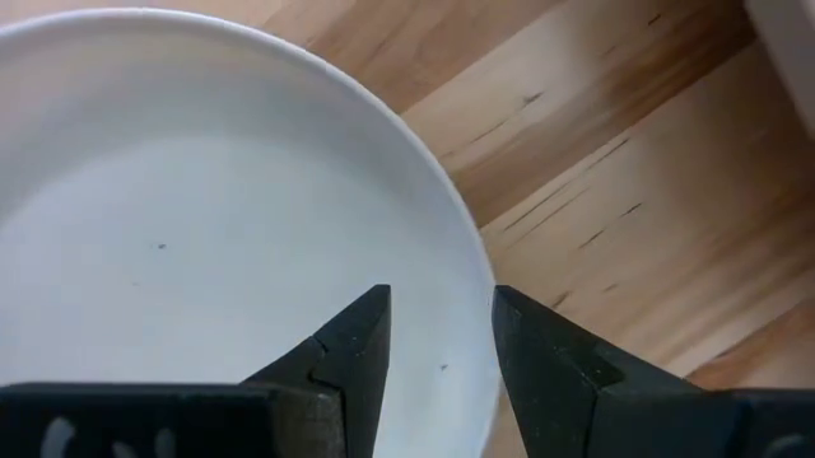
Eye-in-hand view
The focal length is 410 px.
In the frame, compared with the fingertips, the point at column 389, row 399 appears lower.
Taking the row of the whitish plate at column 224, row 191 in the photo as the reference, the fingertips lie below it.
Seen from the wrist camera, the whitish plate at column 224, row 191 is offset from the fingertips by 7.0 cm to the left.
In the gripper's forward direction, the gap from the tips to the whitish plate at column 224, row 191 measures 3.3 cm.
